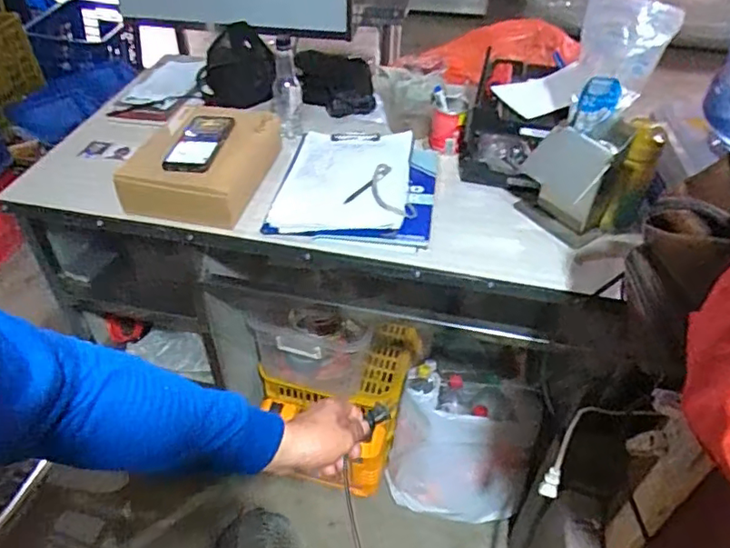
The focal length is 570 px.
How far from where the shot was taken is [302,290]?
1031mm

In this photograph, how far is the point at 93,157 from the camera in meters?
1.077

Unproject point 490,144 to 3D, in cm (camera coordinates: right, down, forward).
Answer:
(22.5, -23.3, 102.4)

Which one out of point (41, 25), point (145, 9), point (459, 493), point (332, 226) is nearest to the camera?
point (332, 226)

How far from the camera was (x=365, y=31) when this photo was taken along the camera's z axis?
223.0 centimetres

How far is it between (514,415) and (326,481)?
19.63 inches

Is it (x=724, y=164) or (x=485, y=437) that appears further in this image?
(x=485, y=437)

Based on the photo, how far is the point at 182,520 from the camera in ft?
4.588

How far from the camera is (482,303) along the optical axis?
93.6cm

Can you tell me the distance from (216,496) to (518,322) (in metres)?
0.906

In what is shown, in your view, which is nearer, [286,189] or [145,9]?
[286,189]

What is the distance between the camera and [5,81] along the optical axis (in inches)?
79.10

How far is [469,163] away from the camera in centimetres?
105.3

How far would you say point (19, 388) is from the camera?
36.3 centimetres

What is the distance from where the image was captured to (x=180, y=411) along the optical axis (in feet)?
1.538

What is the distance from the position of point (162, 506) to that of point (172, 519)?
0.043 metres

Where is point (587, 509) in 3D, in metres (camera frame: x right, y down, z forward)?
(0.379, 0.400, 0.994)

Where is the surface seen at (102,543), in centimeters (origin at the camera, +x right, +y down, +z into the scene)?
(-63.0, 64.6, 137.2)

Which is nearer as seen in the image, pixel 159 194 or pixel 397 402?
pixel 159 194

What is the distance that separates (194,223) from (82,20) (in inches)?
75.36

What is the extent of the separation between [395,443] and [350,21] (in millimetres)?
1322

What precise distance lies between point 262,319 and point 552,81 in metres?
0.741

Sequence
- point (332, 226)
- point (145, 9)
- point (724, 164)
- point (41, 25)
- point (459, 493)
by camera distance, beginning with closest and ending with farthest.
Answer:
point (724, 164), point (332, 226), point (459, 493), point (41, 25), point (145, 9)
